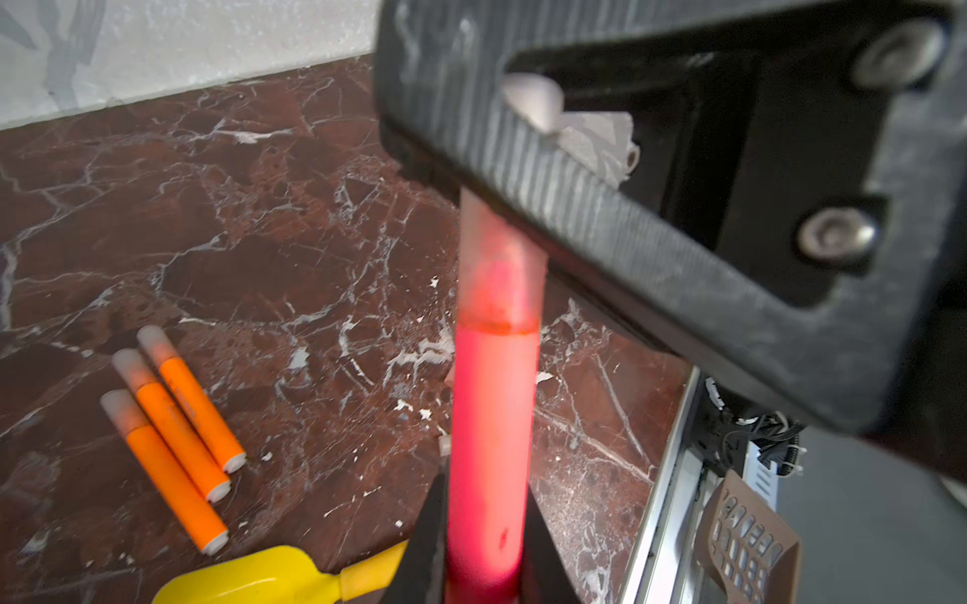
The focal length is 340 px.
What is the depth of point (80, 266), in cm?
29.3
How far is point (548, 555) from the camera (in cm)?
6.7
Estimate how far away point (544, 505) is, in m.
0.31
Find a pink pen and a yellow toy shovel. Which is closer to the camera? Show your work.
Pink pen: at (475, 564), depth ≈ 6.7 cm
Yellow toy shovel: at (277, 575), depth ≈ 22.4 cm
Comparison: 6.7 < 22.4
Closer to the camera: pink pen
